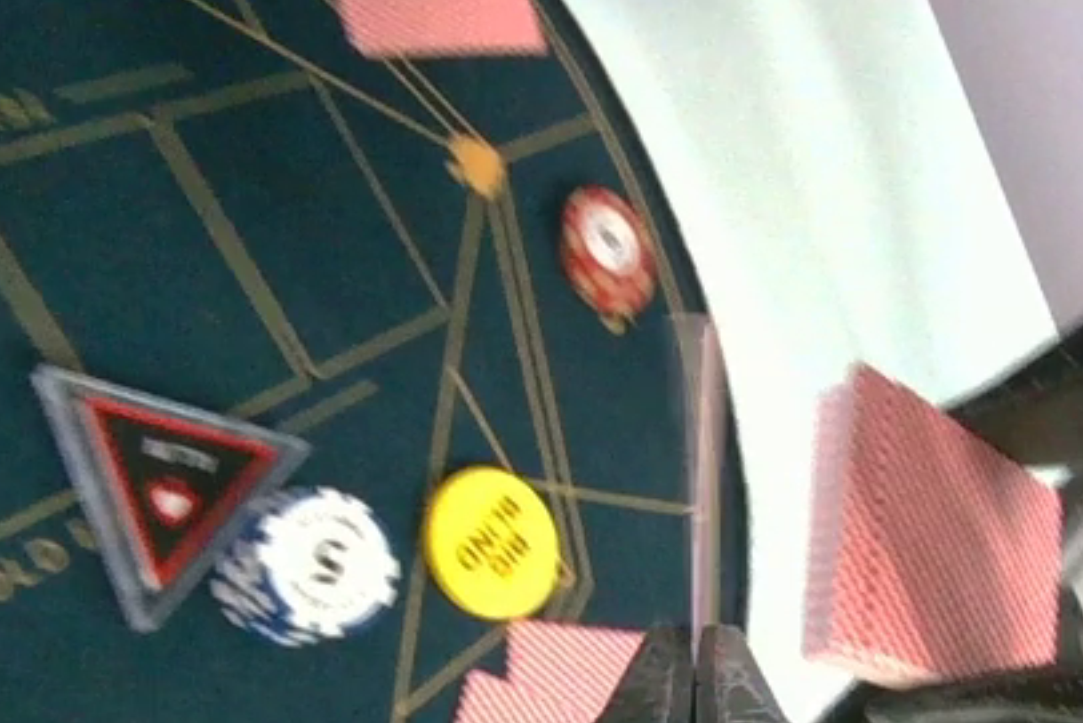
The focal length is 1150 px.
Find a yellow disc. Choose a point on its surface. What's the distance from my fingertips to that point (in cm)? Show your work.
Where the fingertips would meet: at (693, 643), depth: about 14.9 cm
Yellow disc: at (489, 532), depth: about 38.6 cm
Forward = object depth - fingertip depth = 38.6 - 14.9 = 23.7 cm
Right of the fingertips: about -7.2 cm
Down from the fingertips: about -0.9 cm
Total distance = sqrt(forward^2 + right^2 + down^2) = sqrt(23.7^2 + (-7.2)^2 + (-0.9)^2) = 24.8 cm
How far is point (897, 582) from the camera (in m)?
0.25
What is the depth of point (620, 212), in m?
0.46
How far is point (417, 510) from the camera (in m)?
0.37
